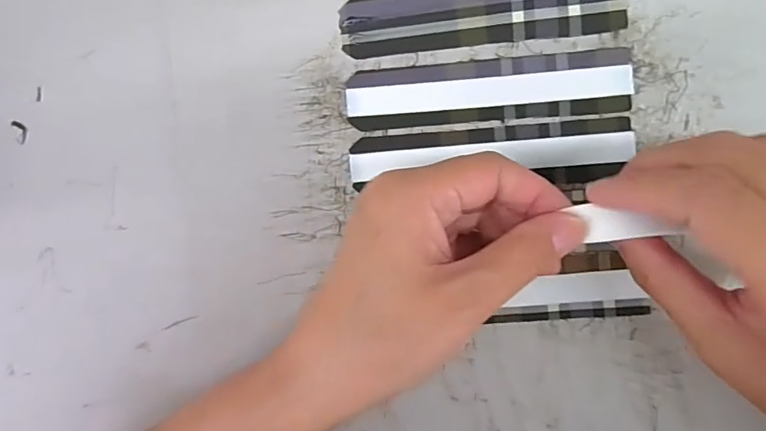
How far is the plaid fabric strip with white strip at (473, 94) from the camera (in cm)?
26.1
